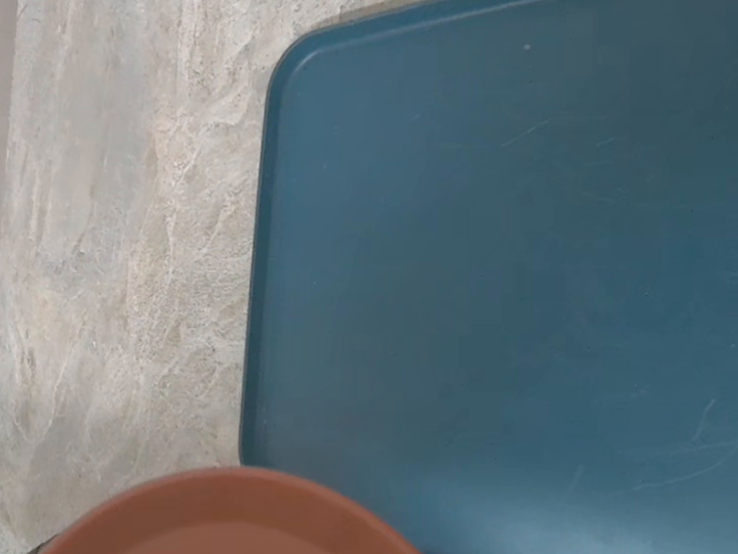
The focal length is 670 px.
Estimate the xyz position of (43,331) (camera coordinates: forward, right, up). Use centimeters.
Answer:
(56.6, -29.8, -4.7)

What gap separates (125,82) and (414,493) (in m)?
0.369

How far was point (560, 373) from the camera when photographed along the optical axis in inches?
13.20

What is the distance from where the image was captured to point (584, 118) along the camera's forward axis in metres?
0.337

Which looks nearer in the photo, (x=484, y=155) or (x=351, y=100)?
(x=484, y=155)

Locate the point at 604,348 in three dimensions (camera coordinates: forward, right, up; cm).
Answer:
(32.6, 9.6, -2.9)

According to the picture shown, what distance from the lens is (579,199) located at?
1.102 feet

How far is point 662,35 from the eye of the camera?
1.062 ft

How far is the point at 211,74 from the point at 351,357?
0.220 meters

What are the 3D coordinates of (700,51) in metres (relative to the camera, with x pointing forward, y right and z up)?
(0.317, 0.130, 0.087)

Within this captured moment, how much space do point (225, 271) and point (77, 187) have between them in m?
0.197

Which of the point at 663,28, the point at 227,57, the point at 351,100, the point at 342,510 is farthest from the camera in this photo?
the point at 227,57

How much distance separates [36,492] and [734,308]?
528 mm

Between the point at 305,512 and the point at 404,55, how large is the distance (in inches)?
12.88

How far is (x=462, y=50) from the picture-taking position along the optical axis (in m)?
0.370

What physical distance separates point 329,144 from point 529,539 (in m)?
0.222

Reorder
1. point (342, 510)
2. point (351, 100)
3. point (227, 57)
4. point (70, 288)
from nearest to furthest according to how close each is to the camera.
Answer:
point (342, 510) → point (351, 100) → point (227, 57) → point (70, 288)

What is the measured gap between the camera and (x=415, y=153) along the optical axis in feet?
1.246

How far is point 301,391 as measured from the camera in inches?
16.14

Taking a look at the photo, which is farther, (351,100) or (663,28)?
(351,100)

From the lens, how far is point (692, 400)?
1.016 ft

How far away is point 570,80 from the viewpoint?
341mm
